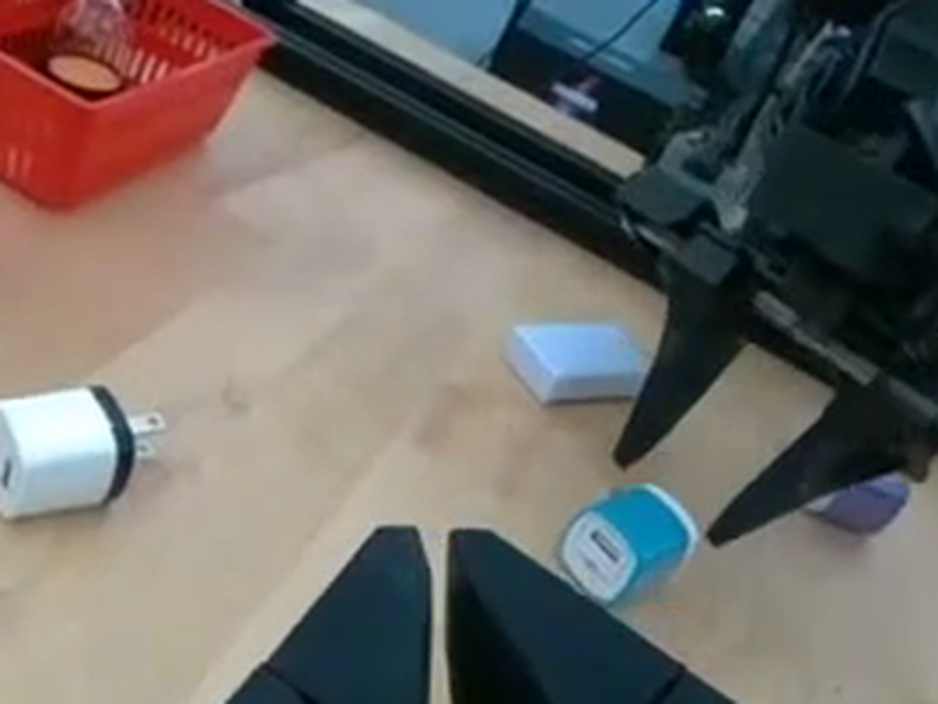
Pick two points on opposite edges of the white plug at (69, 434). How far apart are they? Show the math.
Physical span ≈ 3.2 cm
Edge pixels: (63, 390), (80, 504)
Apparent span = √((80 - 63)² + (504 - 390)²) = 115 px
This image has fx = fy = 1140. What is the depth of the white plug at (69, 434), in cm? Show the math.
Distance from the camera = focal length × physical span / apparent span = 1140 × 3.2 / 115 = 31.7 cm
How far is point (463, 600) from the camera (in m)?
0.093
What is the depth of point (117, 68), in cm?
52.6
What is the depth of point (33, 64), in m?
0.527
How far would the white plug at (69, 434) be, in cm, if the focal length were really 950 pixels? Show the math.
Distance from the camera = focal length × physical span / apparent span = 950 × 3.2 / 115 = 26.4 cm
